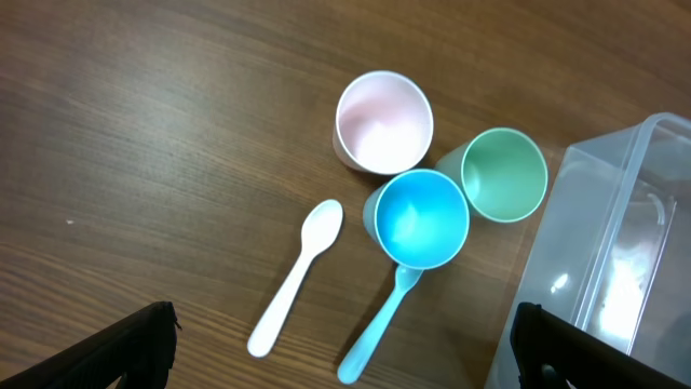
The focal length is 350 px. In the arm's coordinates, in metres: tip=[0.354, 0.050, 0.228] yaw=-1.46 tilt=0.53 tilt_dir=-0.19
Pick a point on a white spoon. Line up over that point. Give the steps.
White spoon: at (320, 226)
Going straight down, the gripper lands at: (302, 243)
Offset right in the picture ≈ 0.017 m
Offset up in the picture ≈ 0.015 m
Picture right, in the arm's axes = (cos(yaw), sin(yaw)) = (cos(-1.46), sin(-1.46)) = (0.111, -0.994)
Picture up, in the arm's axes = (-sin(yaw), cos(yaw)) = (0.994, 0.111)
Move = offset right × picture right + offset up × picture up = 0.017 × (0.111, -0.994) + 0.015 × (0.994, 0.111) = (0.017, -0.015) m
New position = tip + move = (0.354, 0.050) + (0.017, -0.015) = (0.371, 0.035) m
Length of the move = √(0.017² + (-0.015)²) = 0.023 m
Lined up to begin with (within 0.02 m)? 0.023 ≥ 0.02, so no
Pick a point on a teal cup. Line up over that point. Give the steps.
Teal cup: at (495, 166)
Going straight down, the gripper lands at: (302, 243)
Offset right in the picture ≈ 0.183 m
Offset up in the picture ≈ 0.074 m
Picture right, in the arm's axes = (cos(yaw), sin(yaw)) = (cos(-1.46), sin(-1.46)) = (0.111, -0.994)
Picture up, in the arm's axes = (-sin(yaw), cos(yaw)) = (0.994, 0.111)
Move = offset right × picture right + offset up × picture up = 0.183 × (0.111, -0.994) + 0.074 × (0.994, 0.111) = (0.094, -0.174) m
New position = tip + move = (0.354, 0.050) + (0.094, -0.174) = (0.448, -0.124) m
Length of the move = √(0.094² + (-0.174)²) = 0.198 m
Lined up to begin with (within 0.02 m)? 0.198 ≥ 0.02, so no
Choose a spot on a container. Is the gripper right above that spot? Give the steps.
Container: at (629, 284)
Going straight down, the gripper lands at: (302, 243)
Offset right in the picture ≈ 0.373 m
Offset up in the picture ≈ -0.051 m
Picture right, in the arm's axes = (cos(yaw), sin(yaw)) = (cos(-1.46), sin(-1.46)) = (0.111, -0.994)
Picture up, in the arm's axes = (-sin(yaw), cos(yaw)) = (0.994, 0.111)
Move = offset right × picture right + offset up × picture up = 0.373 × (0.111, -0.994) + (-0.051) × (0.994, 0.111) = (-0.009, -0.376) m
New position = tip + move = (0.354, 0.050) + (-0.009, -0.376) = (0.345, -0.326) m
Length of the move = √((-0.009)² + (-0.376)²) = 0.376 m
Lined up (within 0.02 m)? 0.376 ≥ 0.02, so no
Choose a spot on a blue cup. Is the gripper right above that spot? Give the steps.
Blue cup: at (416, 215)
Going straight down, the gripper lands at: (302, 243)
Offset right in the picture ≈ 0.110 m
Offset up in the picture ≈ 0.026 m
Picture right, in the arm's axes = (cos(yaw), sin(yaw)) = (cos(-1.46), sin(-1.46)) = (0.111, -0.994)
Picture up, in the arm's axes = (-sin(yaw), cos(yaw)) = (0.994, 0.111)
Move = offset right × picture right + offset up × picture up = 0.110 × (0.111, -0.994) + 0.026 × (0.994, 0.111) = (0.038, -0.106) m
New position = tip + move = (0.354, 0.050) + (0.038, -0.106) = (0.392, -0.056) m
Length of the move = √(0.038² + (-0.106)²) = 0.113 m
Lined up (within 0.02 m)? 0.113 ≥ 0.02, so no
